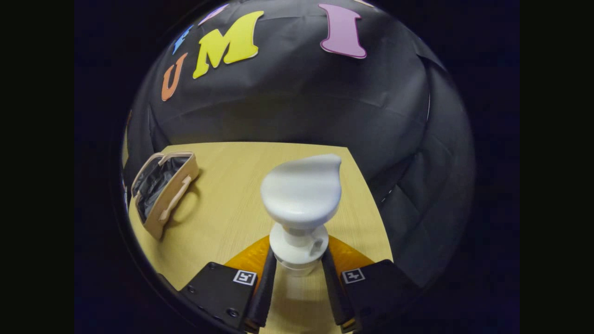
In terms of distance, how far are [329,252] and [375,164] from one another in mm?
697

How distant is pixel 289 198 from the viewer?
0.07 metres

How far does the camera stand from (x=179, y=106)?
1.613 feet

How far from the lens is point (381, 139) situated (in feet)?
1.90

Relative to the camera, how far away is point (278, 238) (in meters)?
0.11

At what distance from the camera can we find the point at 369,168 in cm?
70.4

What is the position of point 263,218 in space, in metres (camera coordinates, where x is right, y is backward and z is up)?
(-0.065, -0.293, -0.085)

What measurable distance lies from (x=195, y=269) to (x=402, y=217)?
91.6 cm

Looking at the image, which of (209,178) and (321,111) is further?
(321,111)

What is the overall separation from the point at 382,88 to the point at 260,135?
561 mm

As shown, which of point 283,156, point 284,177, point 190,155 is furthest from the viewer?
point 283,156

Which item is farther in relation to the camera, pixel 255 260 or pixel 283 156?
pixel 283 156

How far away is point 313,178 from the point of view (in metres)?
0.08

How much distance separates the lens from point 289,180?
8.2 cm

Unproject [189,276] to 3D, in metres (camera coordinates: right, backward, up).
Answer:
(-0.190, -0.162, -0.193)

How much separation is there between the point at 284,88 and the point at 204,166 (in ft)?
1.38

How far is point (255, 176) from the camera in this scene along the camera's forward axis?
40.2 centimetres

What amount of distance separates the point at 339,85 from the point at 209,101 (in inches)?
20.77

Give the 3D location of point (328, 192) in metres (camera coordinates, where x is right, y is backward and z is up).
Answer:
(0.017, -0.076, -0.007)

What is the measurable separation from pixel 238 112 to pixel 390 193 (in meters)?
0.93

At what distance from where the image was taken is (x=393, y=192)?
0.76 metres

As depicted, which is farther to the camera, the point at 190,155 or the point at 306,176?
the point at 190,155

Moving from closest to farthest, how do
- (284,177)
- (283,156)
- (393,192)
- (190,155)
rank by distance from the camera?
(284,177) → (190,155) → (283,156) → (393,192)
